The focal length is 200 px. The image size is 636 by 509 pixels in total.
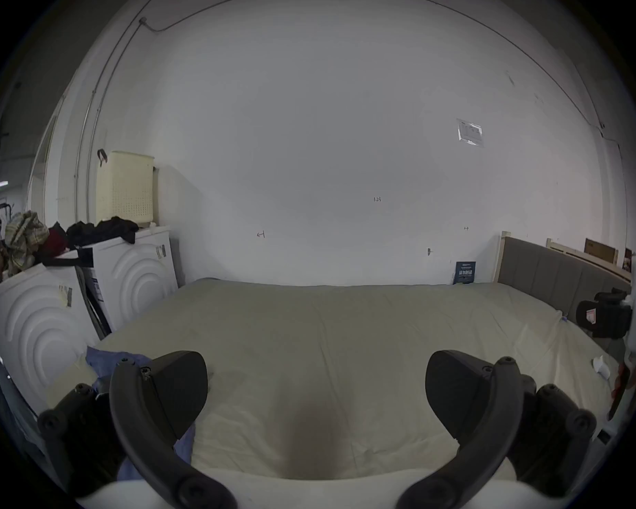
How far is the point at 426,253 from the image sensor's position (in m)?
1.040

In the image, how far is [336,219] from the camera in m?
1.029

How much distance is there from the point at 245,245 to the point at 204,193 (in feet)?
1.407

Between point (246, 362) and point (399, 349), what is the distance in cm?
44.0

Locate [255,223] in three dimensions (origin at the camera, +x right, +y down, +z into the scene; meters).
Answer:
(-0.355, -0.174, 1.062)

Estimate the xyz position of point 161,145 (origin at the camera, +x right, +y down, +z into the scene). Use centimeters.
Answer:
(-112.6, -79.8, 96.7)

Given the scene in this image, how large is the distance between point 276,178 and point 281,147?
18.4 centimetres

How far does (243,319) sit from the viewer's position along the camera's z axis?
67.2 cm

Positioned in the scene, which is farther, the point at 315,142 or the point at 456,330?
the point at 315,142

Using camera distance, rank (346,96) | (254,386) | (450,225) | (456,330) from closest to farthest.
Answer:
(254,386) < (456,330) < (346,96) < (450,225)

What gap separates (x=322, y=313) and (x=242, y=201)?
75.9 centimetres

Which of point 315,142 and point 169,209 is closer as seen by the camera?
point 315,142

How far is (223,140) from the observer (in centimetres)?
95.8

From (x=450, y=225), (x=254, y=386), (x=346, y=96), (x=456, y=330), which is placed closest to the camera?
(x=254, y=386)

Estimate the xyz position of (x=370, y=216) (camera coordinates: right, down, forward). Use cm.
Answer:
(28.4, -20.5, 101.4)

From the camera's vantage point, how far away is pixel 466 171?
911 mm

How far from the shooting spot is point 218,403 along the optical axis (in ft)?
1.030

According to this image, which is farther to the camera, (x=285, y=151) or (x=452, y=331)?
(x=285, y=151)

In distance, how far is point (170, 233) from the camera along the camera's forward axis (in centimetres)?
111.3

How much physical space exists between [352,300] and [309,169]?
27.44 inches

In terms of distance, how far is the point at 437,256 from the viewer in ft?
3.409

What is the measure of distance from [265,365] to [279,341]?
4.41 inches

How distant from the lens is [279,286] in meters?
1.000
